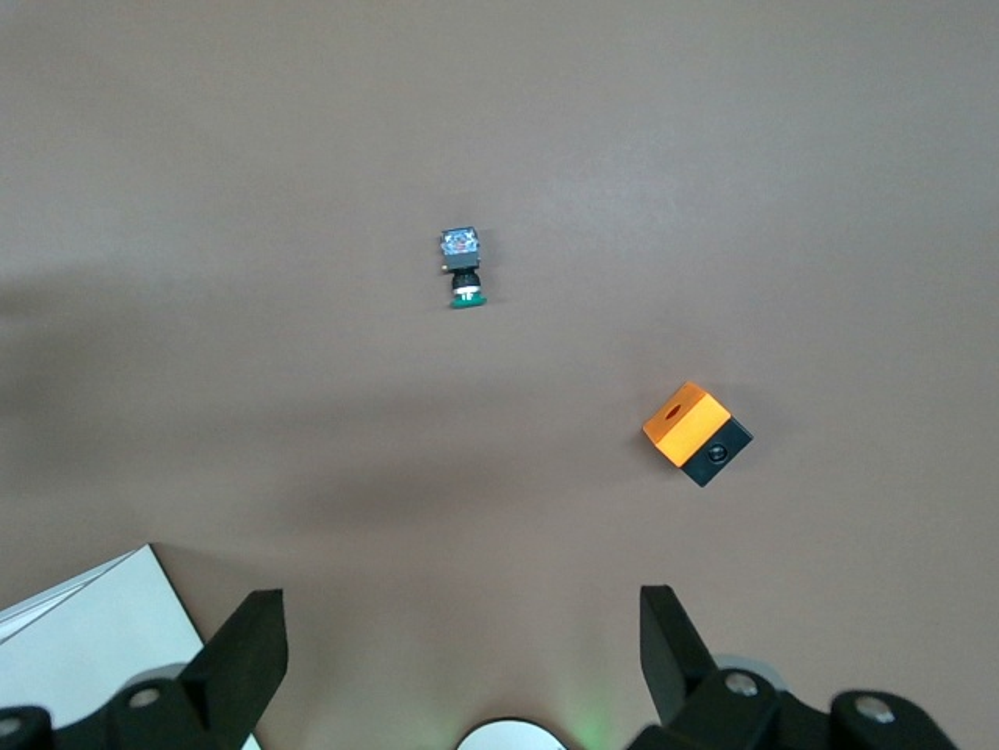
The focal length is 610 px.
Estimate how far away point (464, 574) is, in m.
0.70
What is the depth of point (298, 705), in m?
0.74
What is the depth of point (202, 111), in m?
0.63
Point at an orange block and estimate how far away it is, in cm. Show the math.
Pixel: (692, 414)
Opposite edges: (660, 449), (711, 395)
Apparent span = sqrt((711 - 660)^2 + (449 - 395)^2) = 74 px
Real span ≈ 7.1 cm
Distance from the camera = focal length * real span / apparent span = 610 * 7.1 / 74 = 58.5 cm
